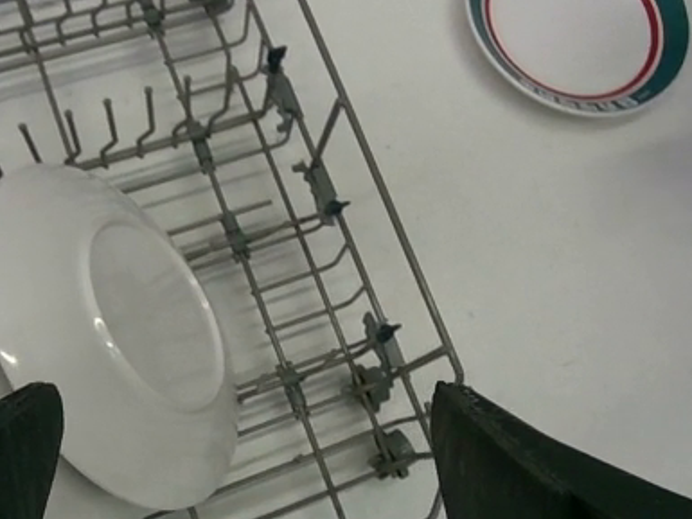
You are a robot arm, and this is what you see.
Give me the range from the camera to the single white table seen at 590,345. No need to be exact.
22 in
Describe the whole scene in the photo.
A grey wire dish rack sits on a white surface, with a white dish resting in it on the left. Part of a plate with a green and red border is visible at the top right. Two dark gripper fingers show at the bottom corners.
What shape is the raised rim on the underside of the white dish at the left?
Round, like a ring
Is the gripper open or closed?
Open
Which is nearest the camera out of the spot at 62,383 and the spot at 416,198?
the spot at 62,383
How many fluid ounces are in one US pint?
16 fluid ounces
